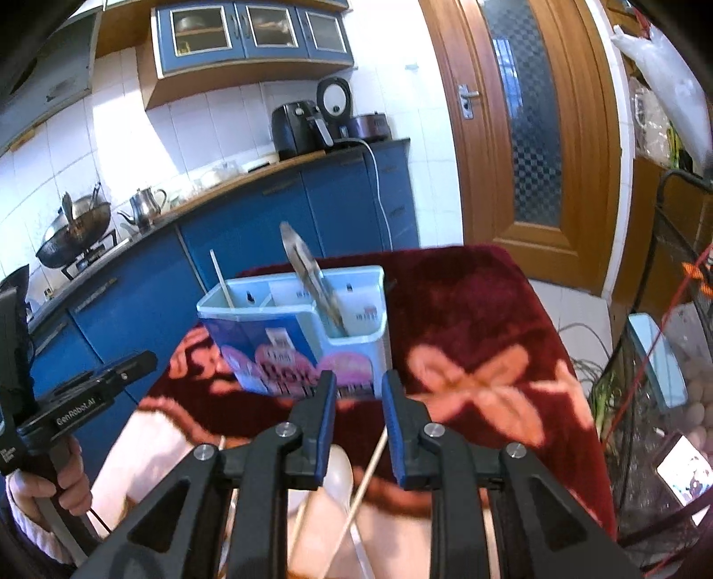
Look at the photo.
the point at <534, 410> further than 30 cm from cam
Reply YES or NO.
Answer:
NO
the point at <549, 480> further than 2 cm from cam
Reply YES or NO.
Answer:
YES
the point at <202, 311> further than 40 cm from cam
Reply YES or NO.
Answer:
NO
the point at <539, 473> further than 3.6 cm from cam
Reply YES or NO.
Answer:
YES
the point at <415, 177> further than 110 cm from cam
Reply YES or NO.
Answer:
YES
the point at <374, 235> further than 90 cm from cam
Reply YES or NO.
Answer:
YES
